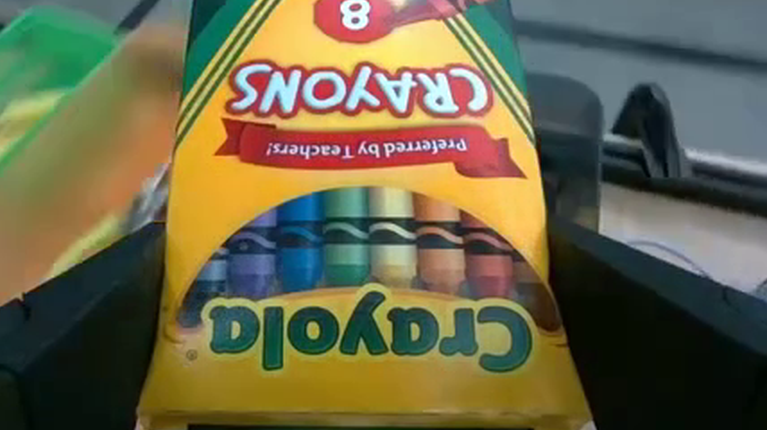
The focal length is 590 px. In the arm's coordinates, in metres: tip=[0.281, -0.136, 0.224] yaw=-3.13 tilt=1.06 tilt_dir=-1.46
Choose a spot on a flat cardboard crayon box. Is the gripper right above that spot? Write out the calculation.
Flat cardboard crayon box: at (352, 194)
Spot straight below the gripper: (367, 253)
Offset right in the image ≈ -0.001 m
Offset up in the image ≈ 0.004 m
Image right, in the arm's axes = (cos(yaw), sin(yaw)) = (cos(-3.13), sin(-3.13)) = (-1.000, -0.012)
Image up, in the arm's axes = (-sin(yaw), cos(yaw)) = (0.012, -1.000)
Move = offset right × image right + offset up × image up = -0.001 × (-1.000, -0.012) + 0.004 × (0.012, -1.000) = (0.001, -0.004) m
Goal = tip + move = (0.281, -0.136) + (0.001, -0.004) = (0.282, -0.140) m
Distance to move = √(0.001² + (-0.004)²) = 0.004 m
Lined up (within 0.02 m)? 0.004 < 0.02, so yes
